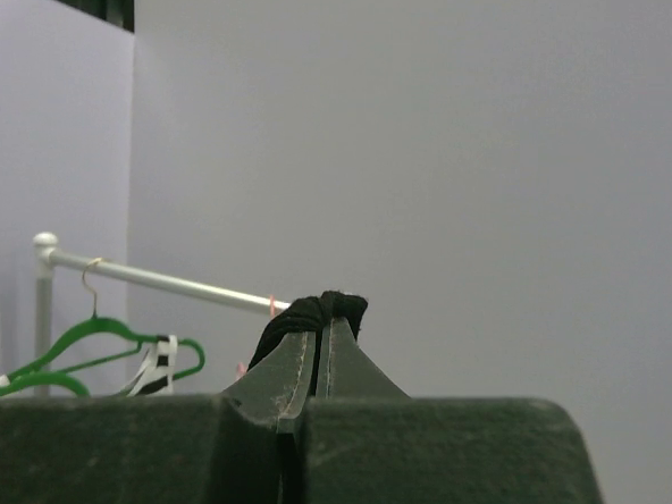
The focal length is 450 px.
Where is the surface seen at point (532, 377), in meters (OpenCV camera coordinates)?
(0.282, 0.180, 0.628)

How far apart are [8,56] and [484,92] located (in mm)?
683

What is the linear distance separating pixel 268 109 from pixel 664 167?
57.0cm

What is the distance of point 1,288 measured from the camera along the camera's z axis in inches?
26.88

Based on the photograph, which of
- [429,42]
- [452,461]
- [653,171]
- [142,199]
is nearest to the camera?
[452,461]

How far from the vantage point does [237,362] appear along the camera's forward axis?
831 mm

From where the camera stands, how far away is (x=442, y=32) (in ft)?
2.03

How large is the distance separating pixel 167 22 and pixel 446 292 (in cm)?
68.3

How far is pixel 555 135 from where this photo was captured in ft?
1.89

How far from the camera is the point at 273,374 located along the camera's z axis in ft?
0.29

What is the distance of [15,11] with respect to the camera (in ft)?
2.14

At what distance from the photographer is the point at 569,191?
579 millimetres

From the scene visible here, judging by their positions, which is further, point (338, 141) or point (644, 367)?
point (338, 141)

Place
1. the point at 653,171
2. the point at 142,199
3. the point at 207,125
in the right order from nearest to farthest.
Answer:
1. the point at 653,171
2. the point at 207,125
3. the point at 142,199

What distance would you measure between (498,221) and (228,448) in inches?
24.81

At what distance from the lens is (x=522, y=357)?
63.0 centimetres

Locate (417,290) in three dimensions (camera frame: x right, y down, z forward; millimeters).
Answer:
(124, 58, 680)

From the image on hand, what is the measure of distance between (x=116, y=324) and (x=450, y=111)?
56.4 centimetres

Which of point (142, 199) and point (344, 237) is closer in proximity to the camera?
point (344, 237)

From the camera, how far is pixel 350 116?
690 mm

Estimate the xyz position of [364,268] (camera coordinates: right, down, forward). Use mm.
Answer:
(46, 26, 709)

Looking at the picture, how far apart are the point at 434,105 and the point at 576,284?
31.5 cm

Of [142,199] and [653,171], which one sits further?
[142,199]
